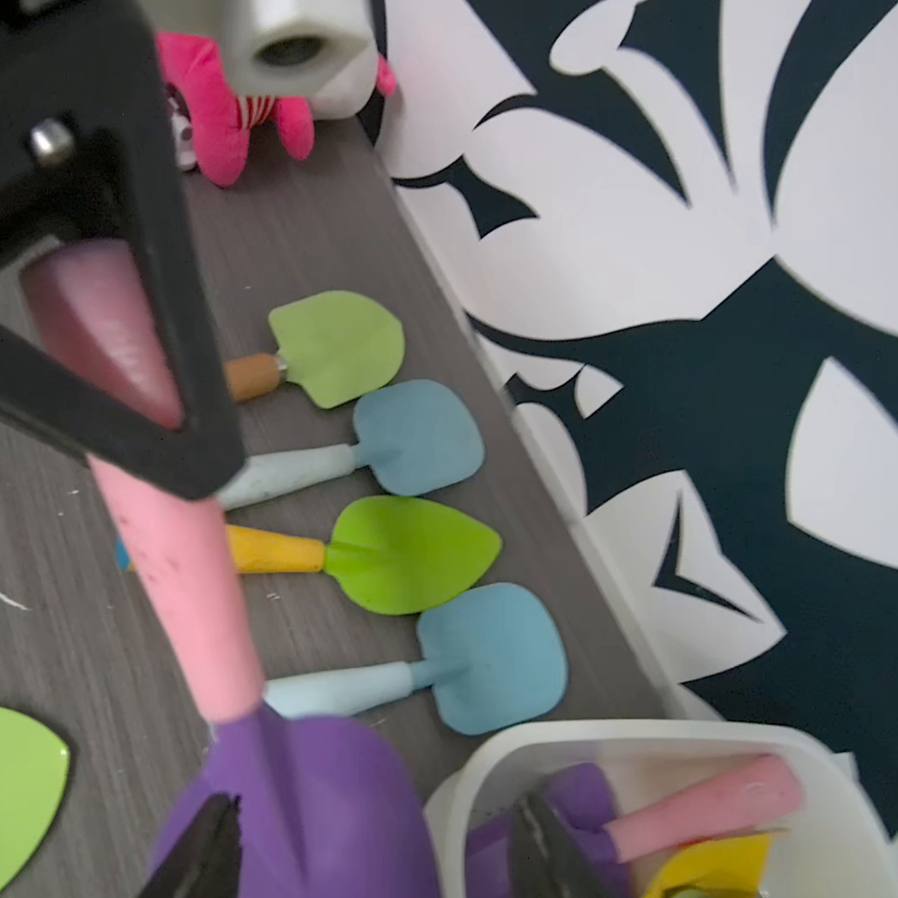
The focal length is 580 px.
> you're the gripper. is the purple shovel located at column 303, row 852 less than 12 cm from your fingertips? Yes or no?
Yes
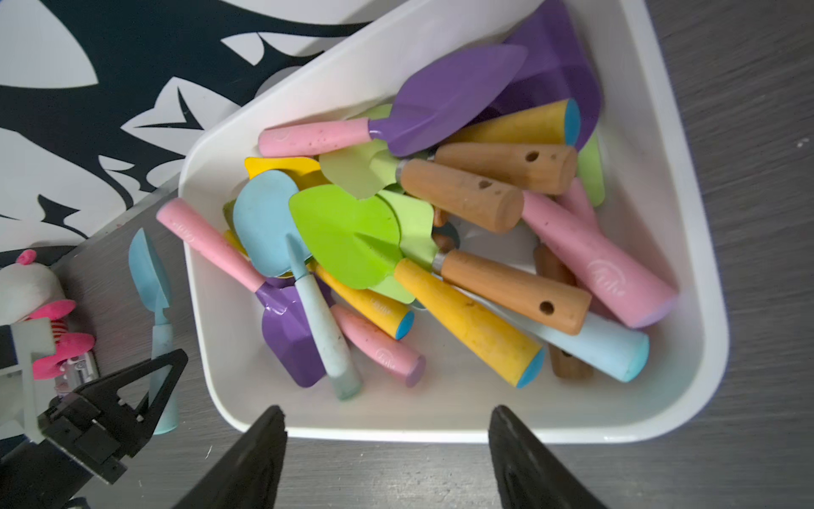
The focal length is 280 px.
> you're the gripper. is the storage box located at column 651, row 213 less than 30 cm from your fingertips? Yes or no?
Yes
